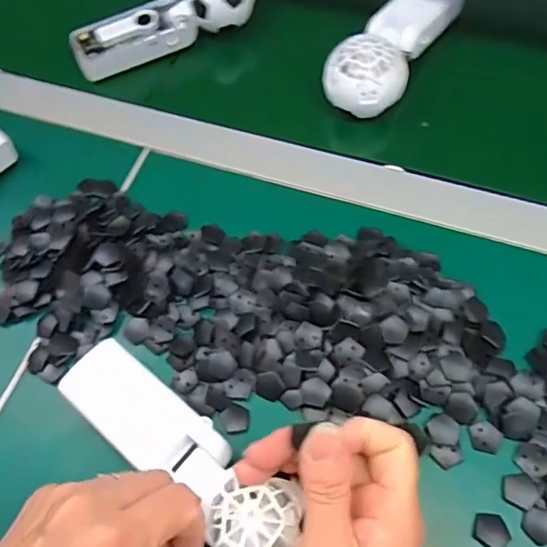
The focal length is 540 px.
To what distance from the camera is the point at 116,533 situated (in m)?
0.229

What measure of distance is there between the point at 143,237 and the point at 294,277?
118 millimetres

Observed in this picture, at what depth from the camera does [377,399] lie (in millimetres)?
344

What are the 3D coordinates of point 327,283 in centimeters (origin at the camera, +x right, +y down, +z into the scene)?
(3.6, 0.7, 37.3)

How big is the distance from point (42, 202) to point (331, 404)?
0.889ft

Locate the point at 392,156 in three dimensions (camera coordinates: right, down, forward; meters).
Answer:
(0.107, -0.106, 0.496)

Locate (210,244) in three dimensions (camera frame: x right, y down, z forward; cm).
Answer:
(-4.7, -2.2, 40.0)

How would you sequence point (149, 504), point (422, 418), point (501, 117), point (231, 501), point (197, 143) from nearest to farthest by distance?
point (149, 504)
point (231, 501)
point (422, 418)
point (501, 117)
point (197, 143)

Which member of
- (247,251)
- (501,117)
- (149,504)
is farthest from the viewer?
(501,117)

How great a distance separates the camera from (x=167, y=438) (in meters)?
0.315

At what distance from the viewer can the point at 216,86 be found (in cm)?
54.9

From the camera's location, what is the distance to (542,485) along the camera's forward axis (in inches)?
12.76

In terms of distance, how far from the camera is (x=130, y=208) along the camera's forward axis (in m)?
0.414

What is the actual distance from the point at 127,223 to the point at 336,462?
23.6 centimetres

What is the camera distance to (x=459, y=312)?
0.367 m

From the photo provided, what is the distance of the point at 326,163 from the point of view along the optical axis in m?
0.614

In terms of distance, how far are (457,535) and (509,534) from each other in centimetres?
2.8

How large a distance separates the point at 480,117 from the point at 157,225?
291mm

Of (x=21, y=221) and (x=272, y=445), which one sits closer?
(x=272, y=445)

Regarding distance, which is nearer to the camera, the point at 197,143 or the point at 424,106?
the point at 424,106

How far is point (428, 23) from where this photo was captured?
449 millimetres

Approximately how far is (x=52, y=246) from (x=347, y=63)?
264 mm

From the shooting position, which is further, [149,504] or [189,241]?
[189,241]
